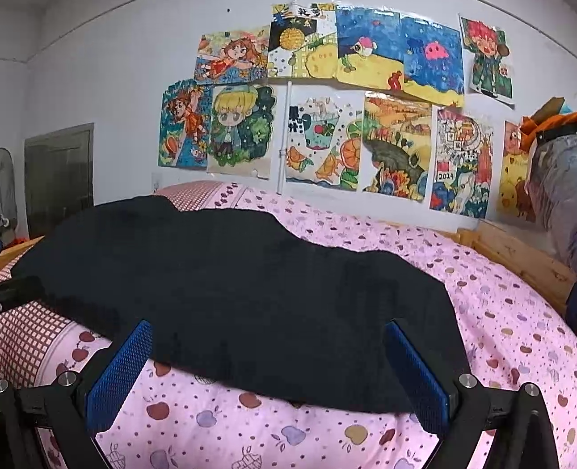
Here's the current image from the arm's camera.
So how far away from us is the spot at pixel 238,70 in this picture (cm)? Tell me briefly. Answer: 88.9 centimeters, roughly.
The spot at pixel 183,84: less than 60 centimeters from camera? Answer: no
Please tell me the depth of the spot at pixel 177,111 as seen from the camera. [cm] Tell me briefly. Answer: Roughly 97.6 centimeters.
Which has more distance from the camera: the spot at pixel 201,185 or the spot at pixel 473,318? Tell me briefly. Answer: Farther: the spot at pixel 201,185
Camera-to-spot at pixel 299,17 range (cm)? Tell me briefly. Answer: 78.9 centimeters, roughly.
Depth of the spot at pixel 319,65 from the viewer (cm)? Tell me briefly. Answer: Approximately 82.9 centimeters.
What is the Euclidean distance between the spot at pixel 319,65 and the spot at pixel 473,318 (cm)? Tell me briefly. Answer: Looks like 88.4 centimeters.
